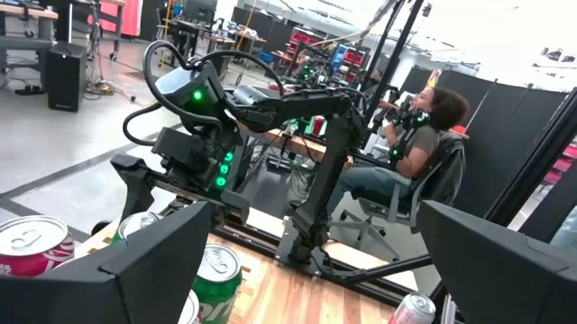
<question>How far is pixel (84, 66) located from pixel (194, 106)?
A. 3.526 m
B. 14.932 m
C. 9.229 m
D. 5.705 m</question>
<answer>A.</answer>
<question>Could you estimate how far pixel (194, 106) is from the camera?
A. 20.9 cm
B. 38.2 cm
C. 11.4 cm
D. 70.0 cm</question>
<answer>B.</answer>
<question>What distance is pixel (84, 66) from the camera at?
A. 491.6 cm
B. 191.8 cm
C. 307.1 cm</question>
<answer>C.</answer>
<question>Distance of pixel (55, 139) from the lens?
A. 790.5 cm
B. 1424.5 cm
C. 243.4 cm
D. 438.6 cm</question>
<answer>C.</answer>
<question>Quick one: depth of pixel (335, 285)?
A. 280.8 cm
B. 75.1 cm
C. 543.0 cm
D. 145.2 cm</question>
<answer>B.</answer>
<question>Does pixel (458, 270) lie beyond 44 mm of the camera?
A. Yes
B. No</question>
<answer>A.</answer>
